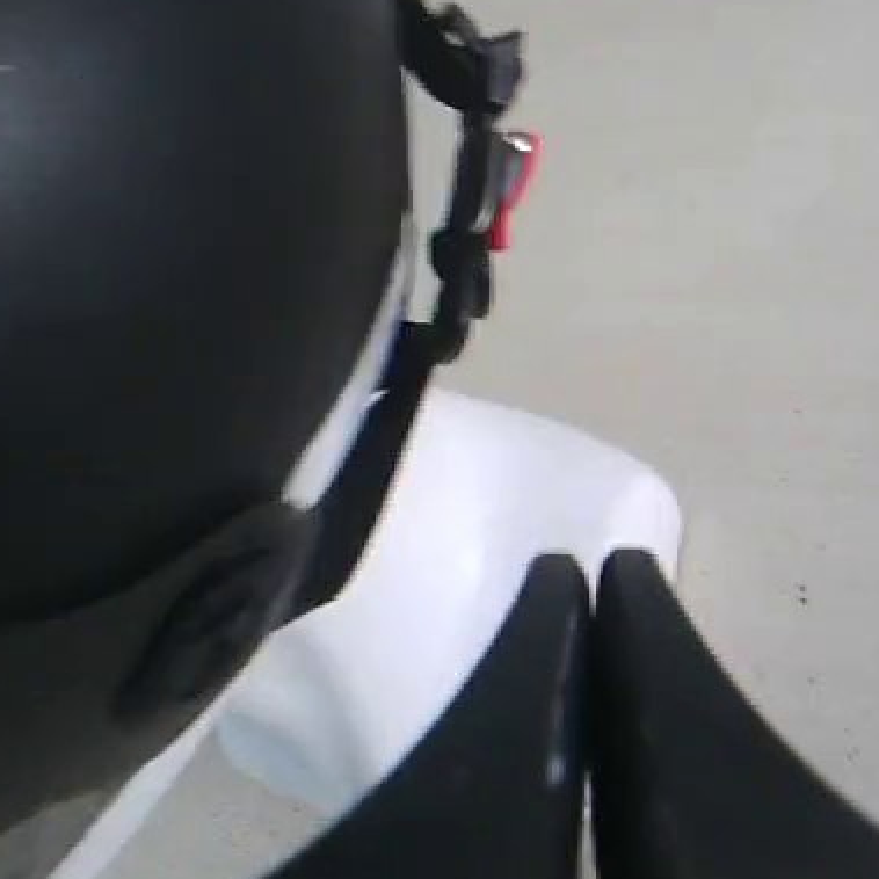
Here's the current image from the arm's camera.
<question>distance from camera to the red buckle seen at (513, 189)?
Options: 32.5 inches | 18.5 inches | 10.6 inches | 6.0 inches</question>
<answer>10.6 inches</answer>
<question>For alignment with the red buckle seen at (513, 189), is a left correction of the hand required?
Options: No | Yes</question>
<answer>Yes</answer>
